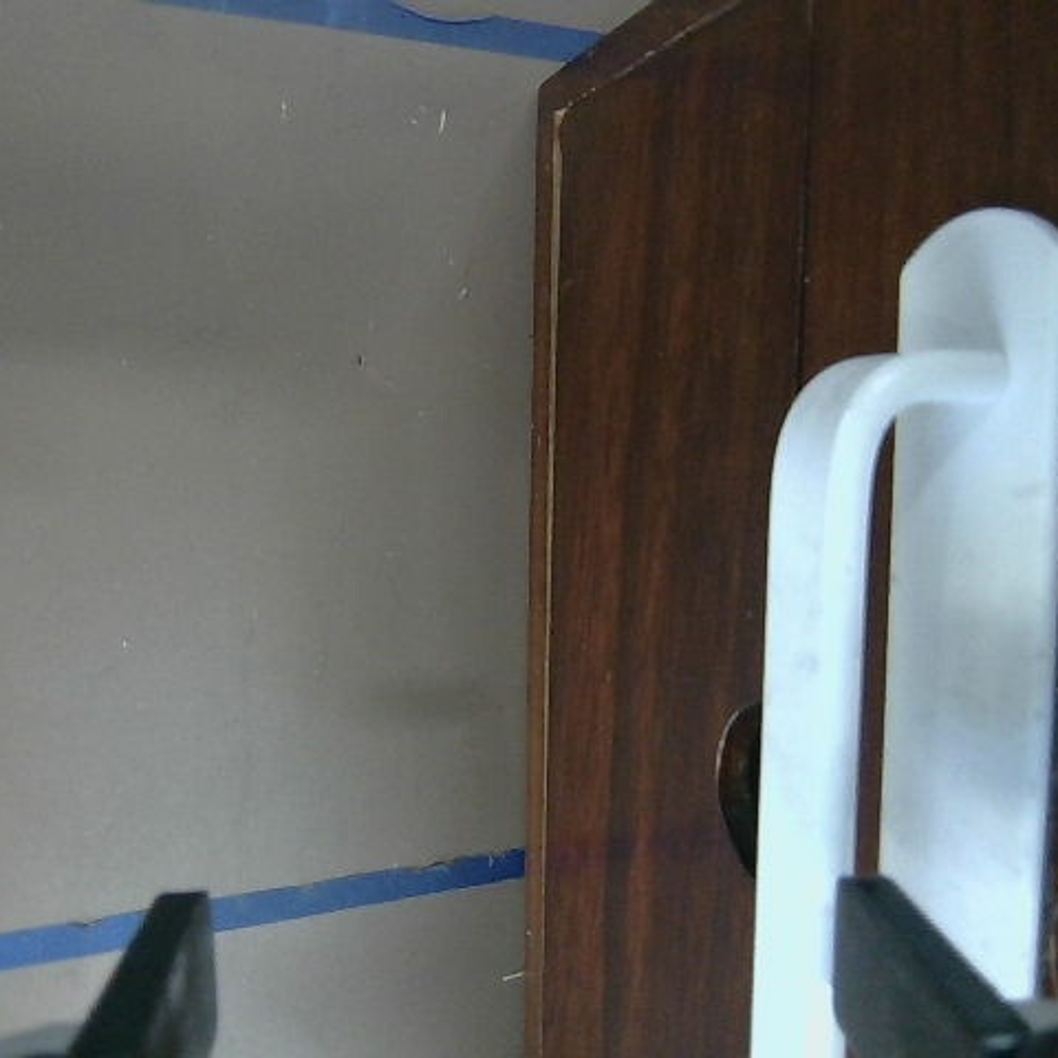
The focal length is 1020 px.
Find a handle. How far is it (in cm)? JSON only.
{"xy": [973, 395], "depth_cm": 14.3}
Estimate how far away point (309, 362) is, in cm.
27.7
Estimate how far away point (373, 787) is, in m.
0.295
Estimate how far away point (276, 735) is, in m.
0.283
